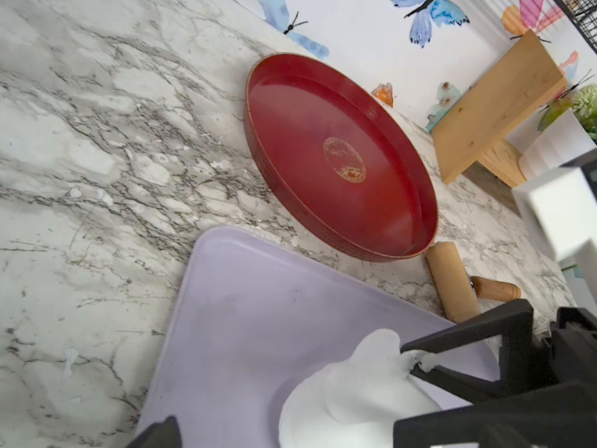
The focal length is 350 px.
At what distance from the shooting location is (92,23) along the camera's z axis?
36.4 cm

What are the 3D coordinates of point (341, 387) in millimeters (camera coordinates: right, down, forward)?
(25, 88, 199)

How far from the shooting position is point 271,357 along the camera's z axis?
10.82 inches

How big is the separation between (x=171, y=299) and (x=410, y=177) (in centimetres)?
40.8

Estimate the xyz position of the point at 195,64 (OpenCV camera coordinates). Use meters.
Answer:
(-0.112, -0.166, 0.415)

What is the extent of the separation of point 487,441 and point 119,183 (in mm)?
288

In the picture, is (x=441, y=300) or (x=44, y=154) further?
(x=441, y=300)

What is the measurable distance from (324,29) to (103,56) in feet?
1.195

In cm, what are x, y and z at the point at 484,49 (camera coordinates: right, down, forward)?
(32.8, -28.5, 60.8)

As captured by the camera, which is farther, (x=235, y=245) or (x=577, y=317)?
(x=235, y=245)

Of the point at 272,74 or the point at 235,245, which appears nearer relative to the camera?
the point at 235,245

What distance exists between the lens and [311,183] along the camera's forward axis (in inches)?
16.19

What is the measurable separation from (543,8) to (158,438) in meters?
0.744

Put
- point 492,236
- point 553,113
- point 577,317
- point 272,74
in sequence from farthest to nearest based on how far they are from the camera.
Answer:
point 553,113 > point 492,236 > point 272,74 > point 577,317

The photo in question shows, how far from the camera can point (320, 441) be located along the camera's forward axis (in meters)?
0.209

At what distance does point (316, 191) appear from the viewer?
0.408 metres

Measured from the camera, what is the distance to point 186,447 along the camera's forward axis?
0.217 m

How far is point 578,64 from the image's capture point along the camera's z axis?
63.9 cm

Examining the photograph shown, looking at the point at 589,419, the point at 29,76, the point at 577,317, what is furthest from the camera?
the point at 29,76

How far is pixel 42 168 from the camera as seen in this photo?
266 millimetres

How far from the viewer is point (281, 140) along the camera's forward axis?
42.2 centimetres

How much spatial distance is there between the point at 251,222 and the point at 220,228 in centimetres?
4.5

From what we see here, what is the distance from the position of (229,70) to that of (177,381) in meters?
0.339
